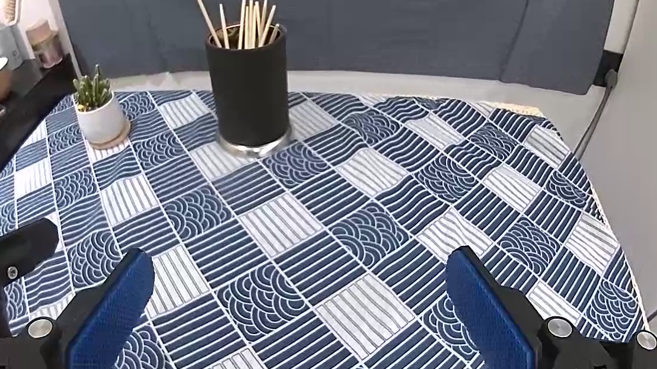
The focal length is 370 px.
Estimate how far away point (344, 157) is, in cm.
51.2
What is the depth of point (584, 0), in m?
0.502
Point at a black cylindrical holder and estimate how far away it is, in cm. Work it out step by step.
Position in the image: (249, 93)
Edge pixels: (212, 91), (287, 89)
Size in pixels = √((287 − 212)² + (91 − 89)²) = 75 px
Real size ≈ 10.1 cm
Depth = focal length × real size ÷ size in pixels = 370 × 10.1 ÷ 75 = 49.8 cm
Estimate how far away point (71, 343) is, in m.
0.066
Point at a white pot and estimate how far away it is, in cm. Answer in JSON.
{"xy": [102, 114], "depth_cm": 51.0}
